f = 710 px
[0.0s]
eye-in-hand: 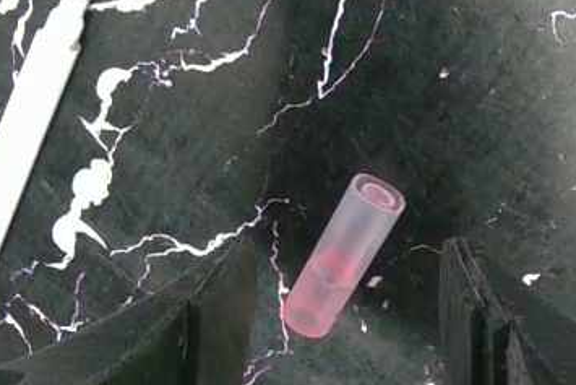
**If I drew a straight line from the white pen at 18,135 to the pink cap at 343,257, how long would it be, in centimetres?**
7.8 centimetres.

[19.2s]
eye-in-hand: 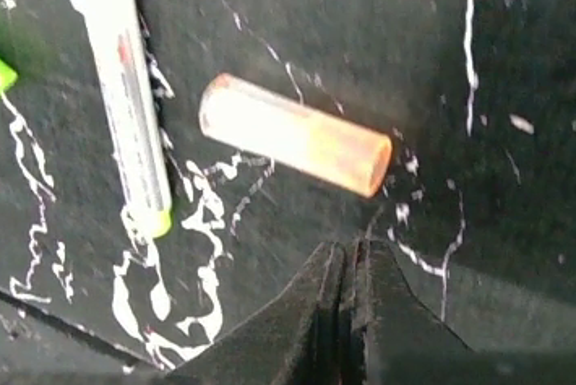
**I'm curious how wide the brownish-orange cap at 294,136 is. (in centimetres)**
1.3 centimetres.

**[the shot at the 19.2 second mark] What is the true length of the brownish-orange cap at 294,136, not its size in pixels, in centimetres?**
4.2 centimetres.

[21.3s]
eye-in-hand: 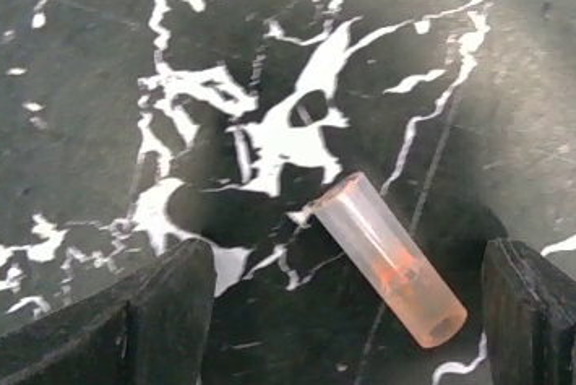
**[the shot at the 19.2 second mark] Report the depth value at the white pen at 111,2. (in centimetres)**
14.4 centimetres.

